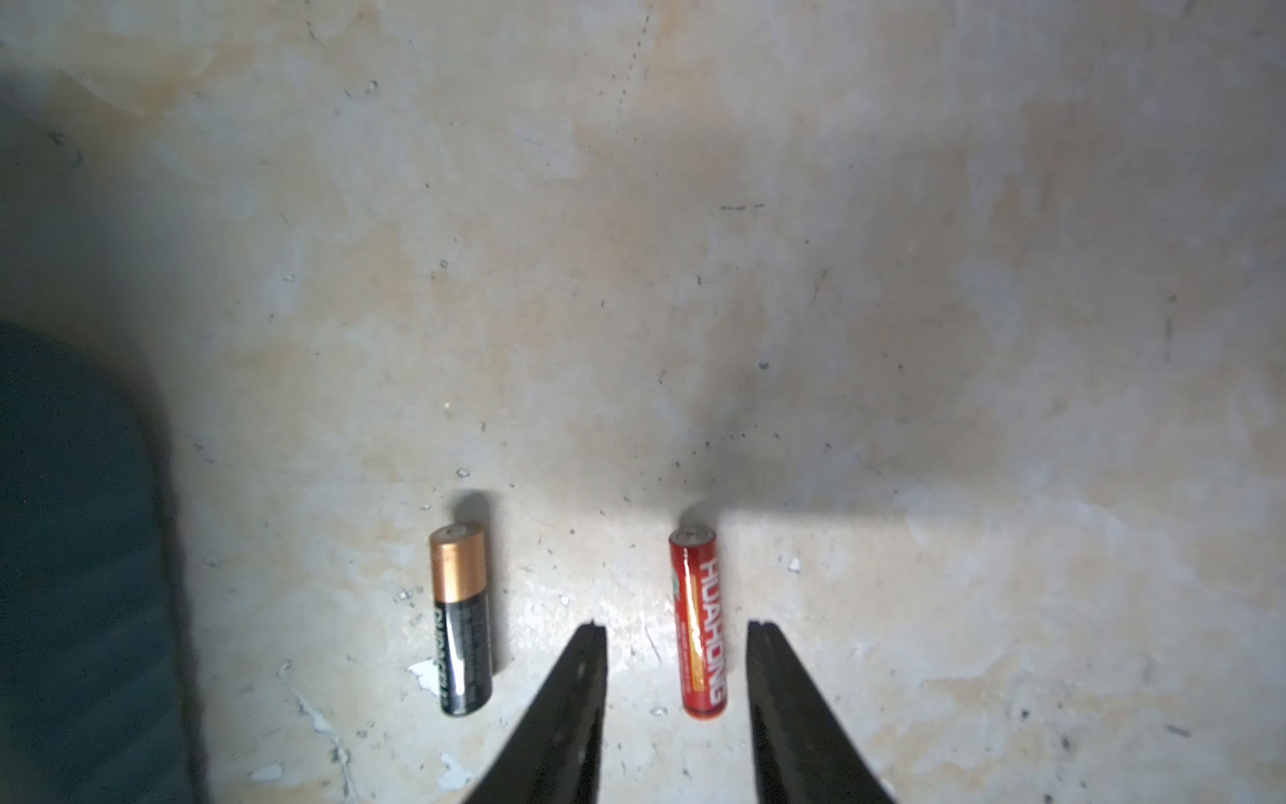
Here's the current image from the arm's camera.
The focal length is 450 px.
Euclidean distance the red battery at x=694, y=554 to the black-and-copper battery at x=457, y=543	64mm
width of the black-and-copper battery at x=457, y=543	14mm
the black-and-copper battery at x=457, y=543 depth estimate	121mm
